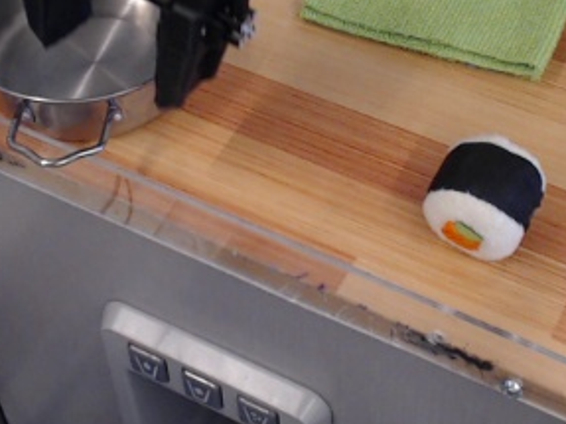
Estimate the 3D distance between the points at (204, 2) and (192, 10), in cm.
0.5
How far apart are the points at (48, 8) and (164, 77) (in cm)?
5.4
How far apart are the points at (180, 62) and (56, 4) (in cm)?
6.2
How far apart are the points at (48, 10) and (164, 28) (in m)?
0.058
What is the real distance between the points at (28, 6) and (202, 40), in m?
0.074
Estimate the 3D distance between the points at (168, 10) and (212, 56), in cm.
4.1
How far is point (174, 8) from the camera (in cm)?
39.0
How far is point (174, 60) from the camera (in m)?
0.403
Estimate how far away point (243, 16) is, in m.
0.394
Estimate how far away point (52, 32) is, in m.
0.440
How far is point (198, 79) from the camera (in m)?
0.432
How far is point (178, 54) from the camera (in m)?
0.400
